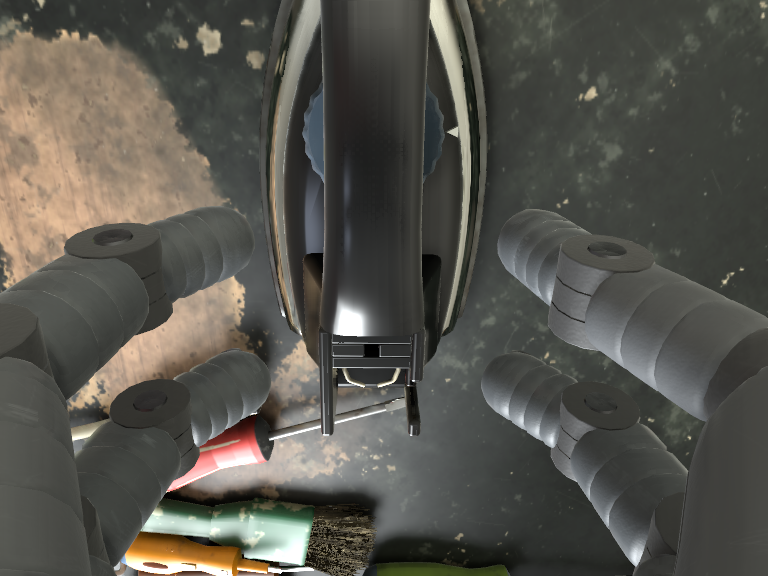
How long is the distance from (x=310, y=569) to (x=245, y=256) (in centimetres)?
30.7

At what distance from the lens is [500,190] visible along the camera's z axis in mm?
281

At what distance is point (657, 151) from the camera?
0.275m

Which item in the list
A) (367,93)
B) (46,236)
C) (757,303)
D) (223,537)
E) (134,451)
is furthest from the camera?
(223,537)

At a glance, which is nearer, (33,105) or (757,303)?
(33,105)

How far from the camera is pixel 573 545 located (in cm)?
37.3

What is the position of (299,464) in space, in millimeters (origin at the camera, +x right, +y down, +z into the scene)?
(-50, 104, 344)

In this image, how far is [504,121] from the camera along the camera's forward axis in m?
0.269

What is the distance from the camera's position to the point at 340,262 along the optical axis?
6.96 inches

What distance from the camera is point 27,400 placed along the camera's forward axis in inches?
2.60

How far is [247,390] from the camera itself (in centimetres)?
13.3

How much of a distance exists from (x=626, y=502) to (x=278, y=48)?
221mm

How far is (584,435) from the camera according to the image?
0.119 m

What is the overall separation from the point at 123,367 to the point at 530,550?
0.274 meters

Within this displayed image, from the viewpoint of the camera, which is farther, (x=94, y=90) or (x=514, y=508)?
(x=514, y=508)

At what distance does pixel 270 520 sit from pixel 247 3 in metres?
0.276

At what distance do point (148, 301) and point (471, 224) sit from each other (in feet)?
0.599

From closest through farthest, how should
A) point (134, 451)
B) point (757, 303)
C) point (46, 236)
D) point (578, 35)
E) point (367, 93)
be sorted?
point (134, 451)
point (367, 93)
point (578, 35)
point (46, 236)
point (757, 303)

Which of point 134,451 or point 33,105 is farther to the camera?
point 33,105

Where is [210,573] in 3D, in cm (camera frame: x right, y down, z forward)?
(-10.3, 17.0, 34.7)

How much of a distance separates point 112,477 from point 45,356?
0.035 m

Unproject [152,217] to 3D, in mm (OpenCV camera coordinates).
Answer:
(-113, -34, 284)

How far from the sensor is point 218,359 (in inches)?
5.38
